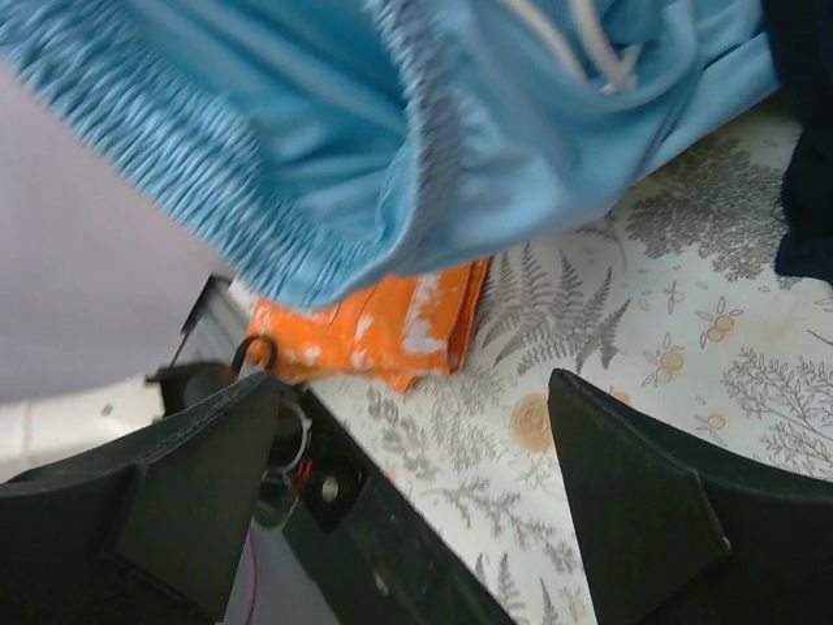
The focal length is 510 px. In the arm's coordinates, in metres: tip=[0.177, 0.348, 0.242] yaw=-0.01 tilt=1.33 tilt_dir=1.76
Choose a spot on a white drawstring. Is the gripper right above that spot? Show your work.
White drawstring: at (620, 70)
Where the gripper would land: (647, 458)
Error right in the image ~ 0.056 m (measured parallel to the ground, though from here the point appears left of the landing spot)
Error up in the image ~ 0.152 m
Image right, in the arm's axes = (cos(yaw), sin(yaw)) = (cos(-0.01), sin(-0.01)) = (1.000, -0.010)
Image up, in the arm's axes = (-sin(yaw), cos(yaw)) = (0.010, 1.000)
Move = error right * image right + error up * image up = 0.056 * (1.000, -0.010) + 0.152 * (0.010, 1.000) = (0.058, 0.151) m
New position = tip + move = (0.177, 0.348) + (0.058, 0.151) = (0.235, 0.499) m
Distance to move = sqrt(0.058**2 + 0.151**2) = 0.162 m
Lined up (within 0.02 m)? 0.162 >= 0.02, so no
